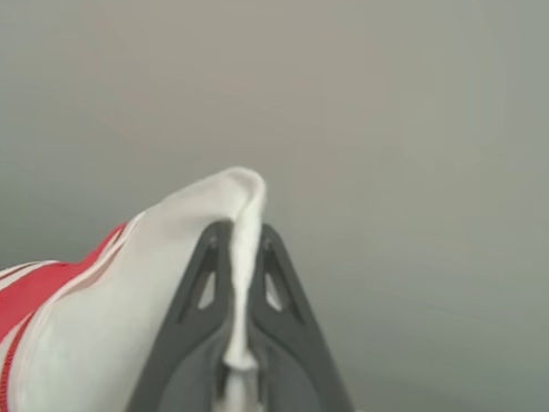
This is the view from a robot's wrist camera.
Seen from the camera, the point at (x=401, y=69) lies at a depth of 0.349 metres.
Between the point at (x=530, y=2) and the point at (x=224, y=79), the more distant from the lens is the point at (x=224, y=79).
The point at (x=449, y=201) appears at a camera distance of 0.396 metres.
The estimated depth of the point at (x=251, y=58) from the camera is 0.372 metres.
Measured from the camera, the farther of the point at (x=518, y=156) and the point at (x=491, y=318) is the point at (x=491, y=318).
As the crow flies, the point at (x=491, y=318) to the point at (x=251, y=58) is 0.272 metres.
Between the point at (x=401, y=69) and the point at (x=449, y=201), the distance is 0.104 metres.
